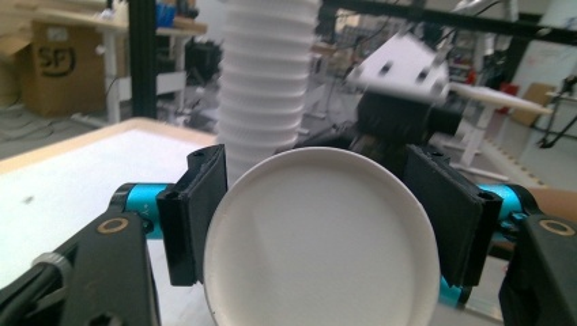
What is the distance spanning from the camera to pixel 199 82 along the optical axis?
13.164ft

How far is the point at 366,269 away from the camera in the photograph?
2.96 inches

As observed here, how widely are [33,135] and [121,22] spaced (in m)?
0.90

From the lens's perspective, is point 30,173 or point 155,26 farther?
point 155,26

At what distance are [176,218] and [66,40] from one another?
2.63 meters

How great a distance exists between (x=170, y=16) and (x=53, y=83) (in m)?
0.95

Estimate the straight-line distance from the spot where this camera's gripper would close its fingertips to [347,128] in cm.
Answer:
10.6

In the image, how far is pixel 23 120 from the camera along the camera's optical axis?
78.75 inches

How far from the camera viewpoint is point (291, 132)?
267 mm

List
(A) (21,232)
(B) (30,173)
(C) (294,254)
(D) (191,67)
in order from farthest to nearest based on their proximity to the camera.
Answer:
(D) (191,67), (B) (30,173), (A) (21,232), (C) (294,254)

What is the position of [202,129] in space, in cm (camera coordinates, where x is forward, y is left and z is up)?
(195.6, 57.3, 22.1)

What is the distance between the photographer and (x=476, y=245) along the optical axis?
0.236 ft

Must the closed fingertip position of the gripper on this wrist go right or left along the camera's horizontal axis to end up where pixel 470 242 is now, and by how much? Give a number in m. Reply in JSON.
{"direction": "right", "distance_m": 0.035}

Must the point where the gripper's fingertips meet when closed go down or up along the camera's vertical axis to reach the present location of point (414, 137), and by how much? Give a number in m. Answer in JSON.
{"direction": "up", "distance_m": 0.023}

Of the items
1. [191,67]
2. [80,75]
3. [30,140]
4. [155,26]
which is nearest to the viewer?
[155,26]

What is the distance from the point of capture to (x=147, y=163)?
1.528 ft

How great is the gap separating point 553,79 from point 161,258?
714.0 cm

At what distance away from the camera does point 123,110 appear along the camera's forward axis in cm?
225.2

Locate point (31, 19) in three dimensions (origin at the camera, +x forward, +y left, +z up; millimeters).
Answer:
(1863, 1627, 911)

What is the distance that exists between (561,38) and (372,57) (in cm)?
101.4

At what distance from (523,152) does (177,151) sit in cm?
443.4

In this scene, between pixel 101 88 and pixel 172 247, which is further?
pixel 101 88

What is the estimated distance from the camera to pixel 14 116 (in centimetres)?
203.4

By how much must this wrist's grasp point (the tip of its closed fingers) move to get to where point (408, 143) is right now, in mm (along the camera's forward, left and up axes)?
(70, -65, 20)

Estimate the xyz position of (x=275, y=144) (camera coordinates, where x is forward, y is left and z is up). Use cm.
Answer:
(26.0, 1.1, 1.6)

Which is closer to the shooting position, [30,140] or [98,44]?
[30,140]

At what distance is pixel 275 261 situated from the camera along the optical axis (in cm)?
7.5
